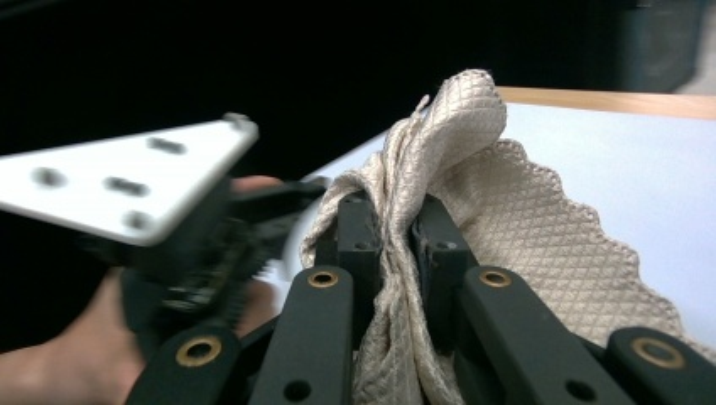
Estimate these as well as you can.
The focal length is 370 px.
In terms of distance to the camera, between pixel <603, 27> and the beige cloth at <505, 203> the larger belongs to pixel <603, 27>.
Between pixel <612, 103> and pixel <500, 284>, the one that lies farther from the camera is pixel <612, 103>.
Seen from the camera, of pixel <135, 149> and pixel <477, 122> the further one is pixel <135, 149>.
